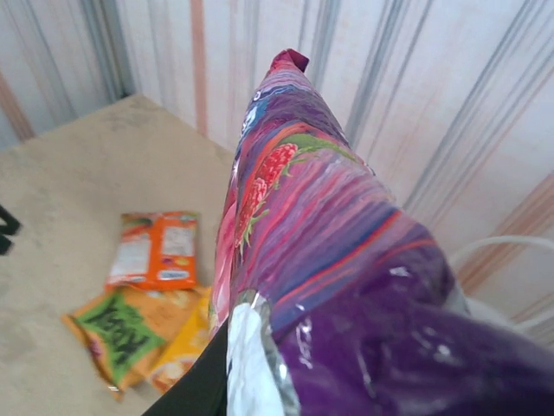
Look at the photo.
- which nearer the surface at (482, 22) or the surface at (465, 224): The surface at (482, 22)
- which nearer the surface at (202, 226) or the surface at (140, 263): The surface at (140, 263)
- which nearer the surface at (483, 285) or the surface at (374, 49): The surface at (374, 49)
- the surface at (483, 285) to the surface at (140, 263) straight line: 54.1 cm
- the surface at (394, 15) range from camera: 40.8 cm
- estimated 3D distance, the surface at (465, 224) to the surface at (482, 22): 26.8 cm
